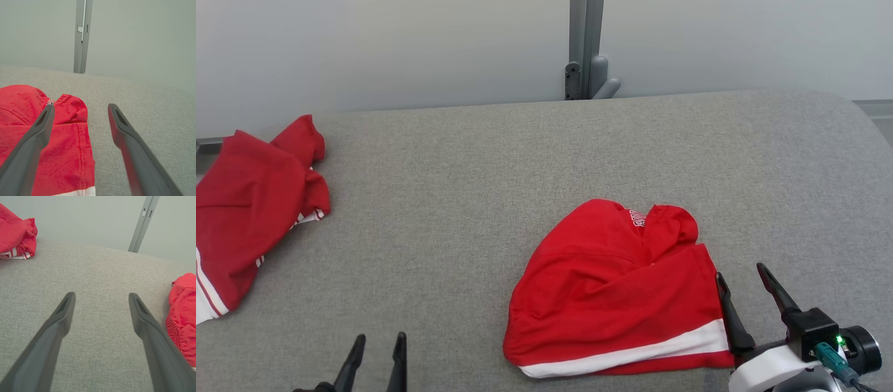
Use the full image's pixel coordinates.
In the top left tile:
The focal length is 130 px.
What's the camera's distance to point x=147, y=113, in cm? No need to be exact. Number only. 33
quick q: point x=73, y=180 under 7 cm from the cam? nope
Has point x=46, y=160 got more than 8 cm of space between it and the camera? yep
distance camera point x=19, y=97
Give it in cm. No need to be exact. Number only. 21
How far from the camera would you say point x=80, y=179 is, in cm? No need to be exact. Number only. 16
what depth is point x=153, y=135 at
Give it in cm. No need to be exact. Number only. 27
